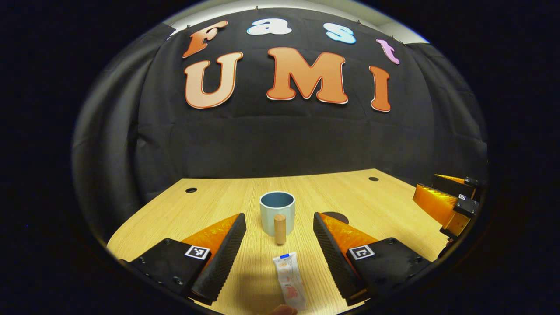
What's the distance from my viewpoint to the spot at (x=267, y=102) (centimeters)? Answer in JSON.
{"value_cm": 56.2}
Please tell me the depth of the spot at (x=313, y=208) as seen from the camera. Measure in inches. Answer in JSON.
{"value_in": 15.4}
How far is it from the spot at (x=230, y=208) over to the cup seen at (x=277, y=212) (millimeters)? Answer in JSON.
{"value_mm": 210}
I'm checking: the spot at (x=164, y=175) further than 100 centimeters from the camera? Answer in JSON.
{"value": false}
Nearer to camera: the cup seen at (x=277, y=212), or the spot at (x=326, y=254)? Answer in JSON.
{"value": "spot at (x=326, y=254)"}
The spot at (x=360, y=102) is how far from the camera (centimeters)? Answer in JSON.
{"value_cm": 57.7}
